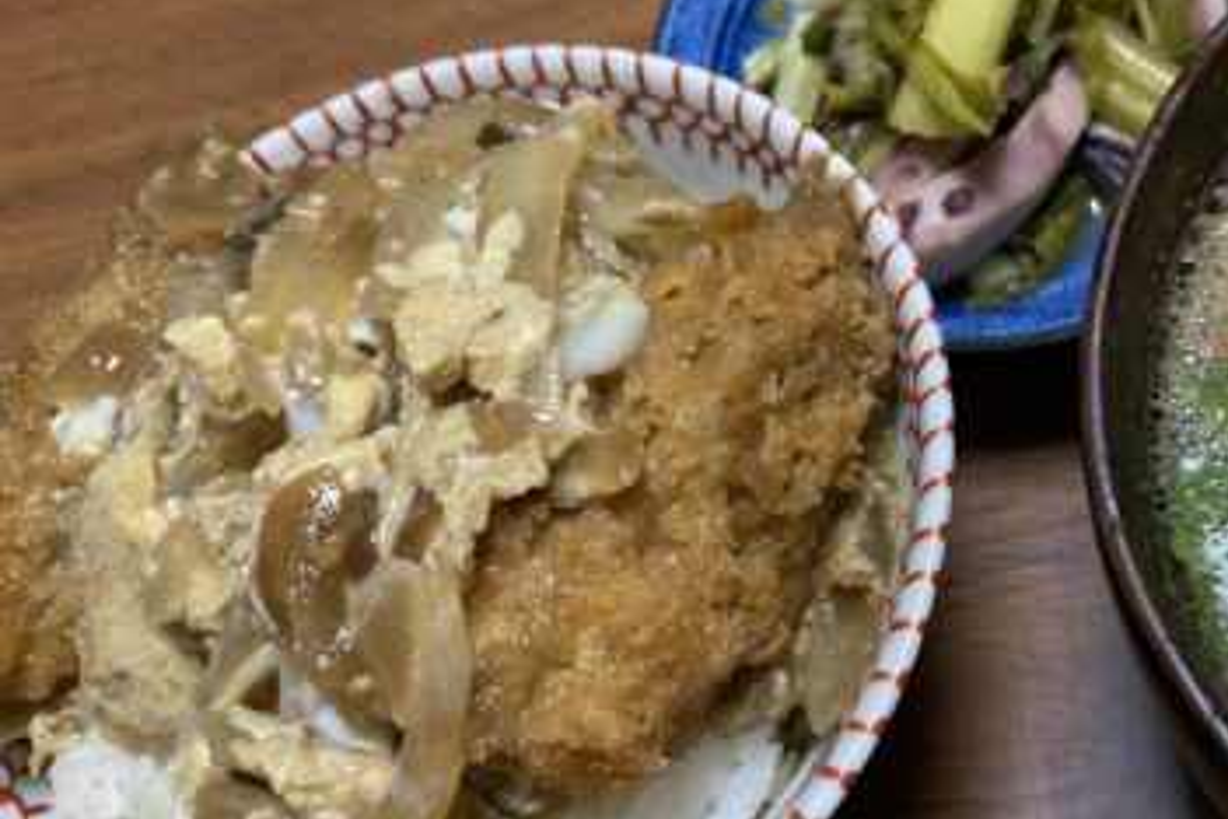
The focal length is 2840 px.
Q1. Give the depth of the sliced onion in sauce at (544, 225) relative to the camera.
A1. 40.8cm or so.

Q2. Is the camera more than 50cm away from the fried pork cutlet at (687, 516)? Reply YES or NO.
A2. NO.

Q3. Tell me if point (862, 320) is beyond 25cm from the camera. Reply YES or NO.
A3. YES.

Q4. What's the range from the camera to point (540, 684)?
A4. The camera is 37.9cm from point (540, 684).

